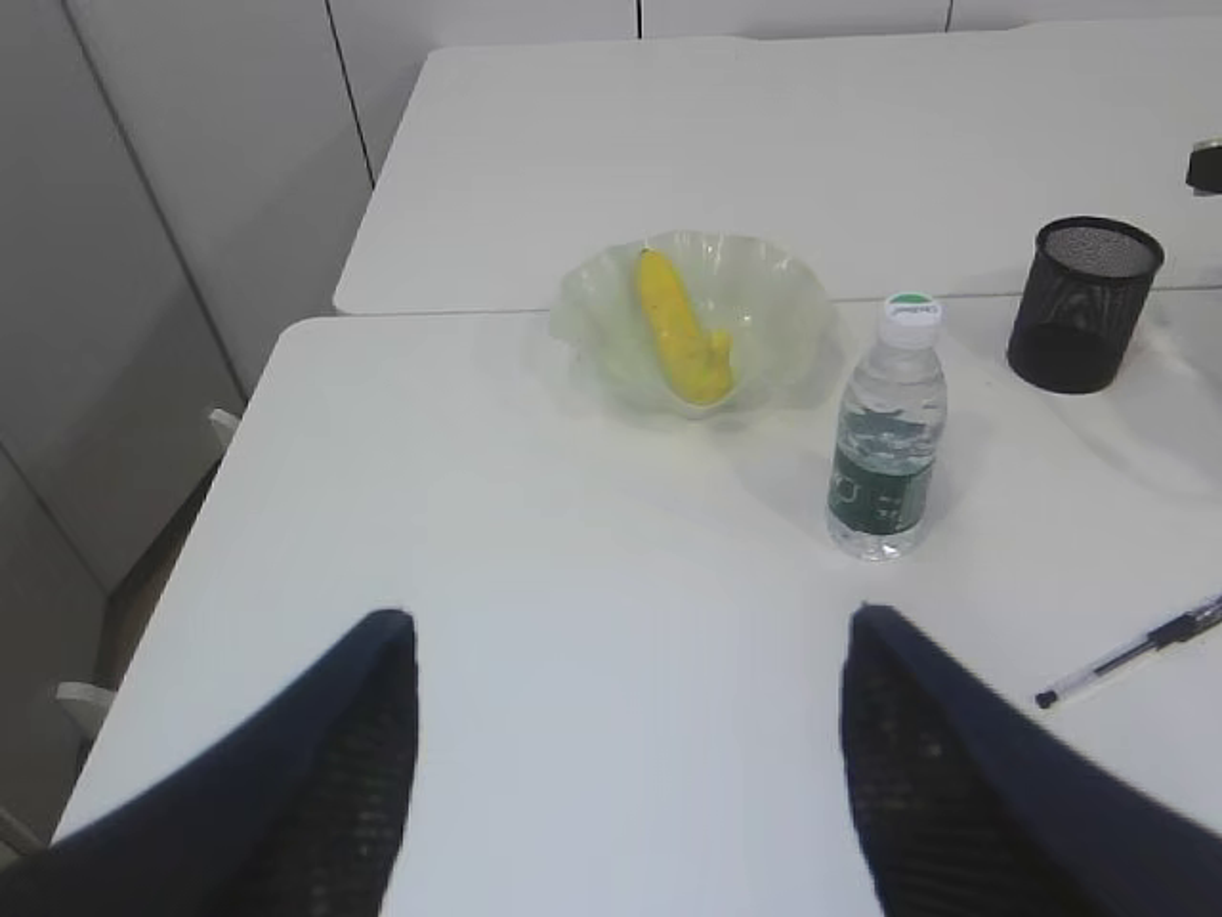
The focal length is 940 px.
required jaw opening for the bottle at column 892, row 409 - 5.6 cm.
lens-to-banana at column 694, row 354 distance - 69.0 cm.
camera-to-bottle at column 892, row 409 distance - 52.7 cm.
